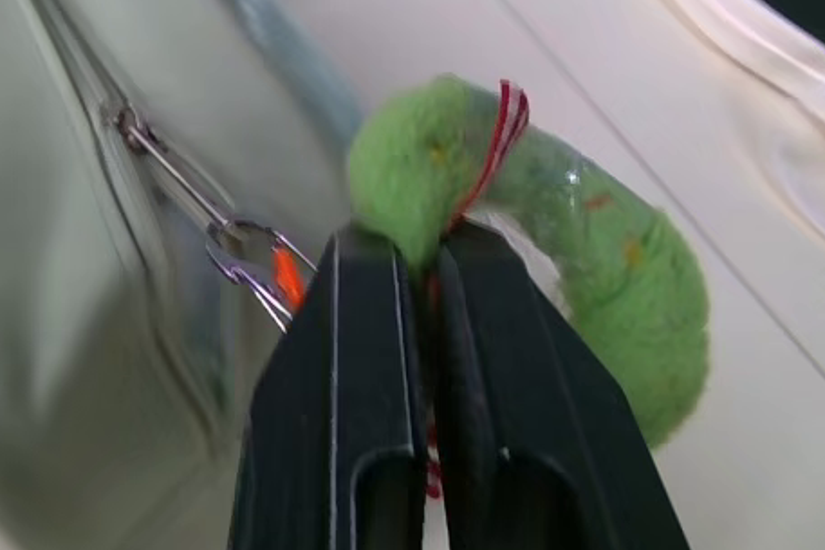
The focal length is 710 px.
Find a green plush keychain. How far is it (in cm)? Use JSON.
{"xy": [425, 161], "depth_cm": 8.7}
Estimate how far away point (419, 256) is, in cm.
8.3
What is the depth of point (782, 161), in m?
0.355
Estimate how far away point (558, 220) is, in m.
0.097
